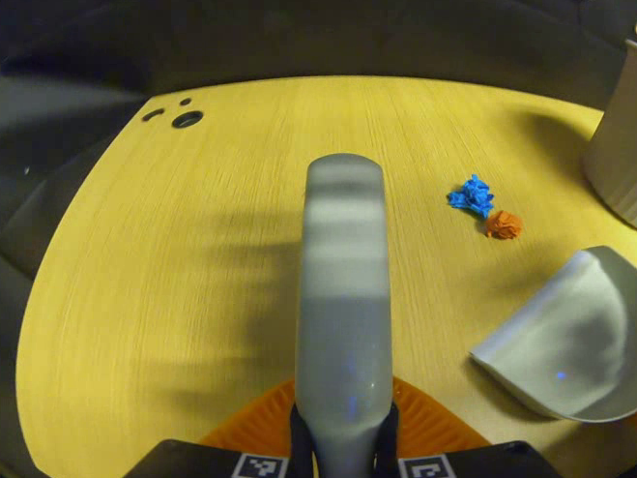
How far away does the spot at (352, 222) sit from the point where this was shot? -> Roughly 12.8 cm from the viewpoint.
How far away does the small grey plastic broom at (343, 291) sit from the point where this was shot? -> Roughly 11.5 cm from the viewpoint.
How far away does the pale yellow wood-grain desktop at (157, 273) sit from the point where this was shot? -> Roughly 26.1 cm from the viewpoint.
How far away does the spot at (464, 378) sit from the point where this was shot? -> Roughly 18.9 cm from the viewpoint.
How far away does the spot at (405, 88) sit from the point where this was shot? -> Roughly 44.5 cm from the viewpoint.
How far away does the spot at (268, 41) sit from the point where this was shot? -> Roughly 40.4 cm from the viewpoint.
